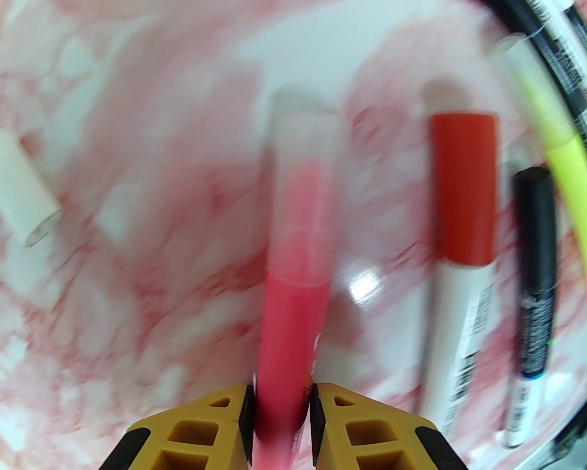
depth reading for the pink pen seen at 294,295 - 7 cm
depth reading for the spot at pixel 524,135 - 8 cm
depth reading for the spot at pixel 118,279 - 8 cm
